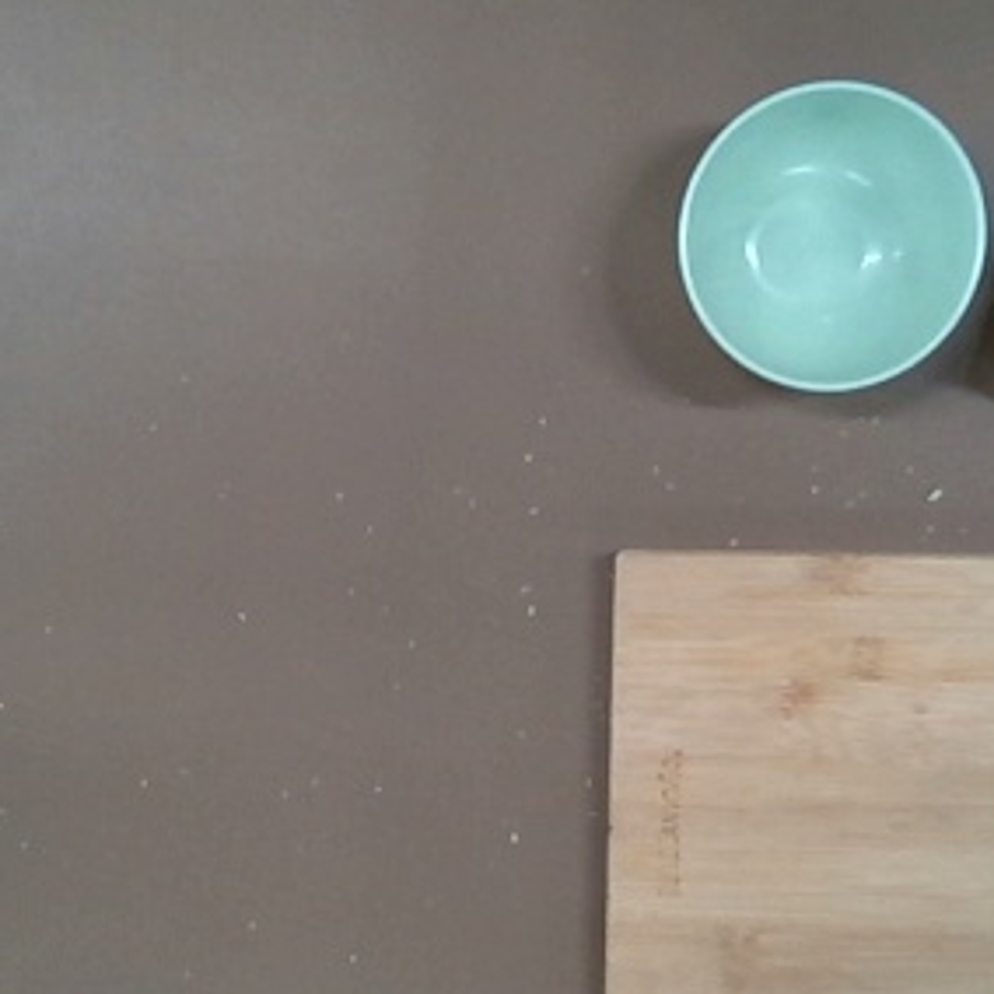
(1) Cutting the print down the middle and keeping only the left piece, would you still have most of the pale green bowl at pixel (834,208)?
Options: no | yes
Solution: no
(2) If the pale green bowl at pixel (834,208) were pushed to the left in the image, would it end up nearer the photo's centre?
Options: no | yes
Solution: yes
